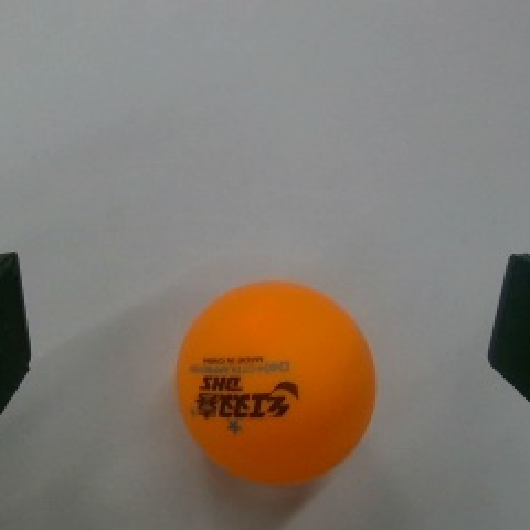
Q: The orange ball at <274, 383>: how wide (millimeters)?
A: 38 millimeters
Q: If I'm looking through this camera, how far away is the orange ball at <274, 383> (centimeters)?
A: 8.1 centimeters
